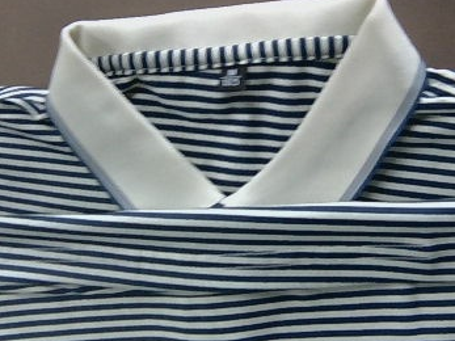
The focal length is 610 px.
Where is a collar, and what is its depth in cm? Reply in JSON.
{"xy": [367, 100], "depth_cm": 28.5}
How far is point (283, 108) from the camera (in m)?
0.298
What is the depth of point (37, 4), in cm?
33.0
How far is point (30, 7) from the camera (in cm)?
33.1
